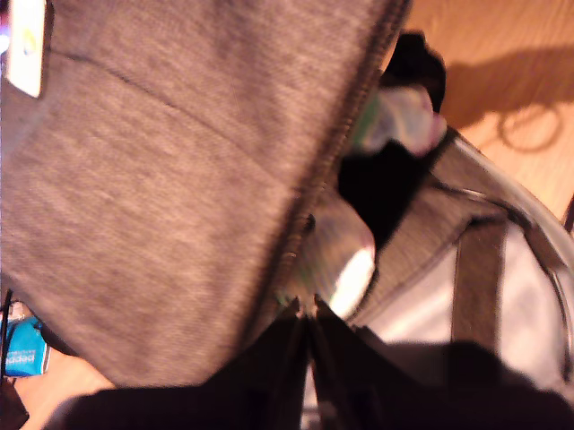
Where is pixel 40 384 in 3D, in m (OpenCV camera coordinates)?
(-0.303, 0.198, 0.487)

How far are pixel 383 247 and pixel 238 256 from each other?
5.60 inches

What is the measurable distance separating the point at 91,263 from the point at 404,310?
19.0 cm

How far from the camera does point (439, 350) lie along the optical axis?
25.7 cm

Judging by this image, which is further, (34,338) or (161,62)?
(34,338)

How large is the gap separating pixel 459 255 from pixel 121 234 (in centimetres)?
21.8

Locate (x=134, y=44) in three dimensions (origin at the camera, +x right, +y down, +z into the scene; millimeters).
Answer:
(-60, -66, 153)

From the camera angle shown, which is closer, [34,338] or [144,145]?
[144,145]

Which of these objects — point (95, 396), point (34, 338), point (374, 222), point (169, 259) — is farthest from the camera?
point (34, 338)

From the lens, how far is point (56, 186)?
153 millimetres

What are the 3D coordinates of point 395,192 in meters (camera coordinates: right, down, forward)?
(0.067, -0.018, 0.266)

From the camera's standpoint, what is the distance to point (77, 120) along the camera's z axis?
0.507 feet

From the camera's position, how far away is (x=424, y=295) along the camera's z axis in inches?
10.54

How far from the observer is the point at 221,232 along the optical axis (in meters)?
0.144

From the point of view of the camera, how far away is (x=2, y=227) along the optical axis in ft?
0.518

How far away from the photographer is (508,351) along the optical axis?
26.3 centimetres

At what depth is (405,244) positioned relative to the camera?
0.267 meters

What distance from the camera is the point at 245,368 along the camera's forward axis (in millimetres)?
86

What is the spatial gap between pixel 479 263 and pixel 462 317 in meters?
0.039

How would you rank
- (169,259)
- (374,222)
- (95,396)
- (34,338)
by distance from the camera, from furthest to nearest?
(34,338), (374,222), (169,259), (95,396)

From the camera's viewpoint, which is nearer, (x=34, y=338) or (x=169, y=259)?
(x=169, y=259)

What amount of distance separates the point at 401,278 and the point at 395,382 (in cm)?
19.5

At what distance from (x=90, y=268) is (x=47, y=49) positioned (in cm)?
9.5
